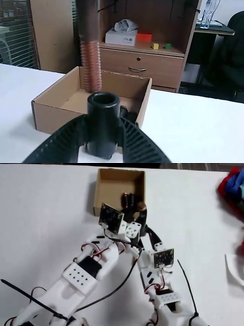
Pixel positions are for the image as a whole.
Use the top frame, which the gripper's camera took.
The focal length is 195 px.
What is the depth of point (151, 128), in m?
0.371
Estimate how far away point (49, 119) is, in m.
0.323
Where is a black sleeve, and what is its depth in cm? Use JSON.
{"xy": [103, 123], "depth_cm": 12.7}
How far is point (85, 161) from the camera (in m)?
0.286
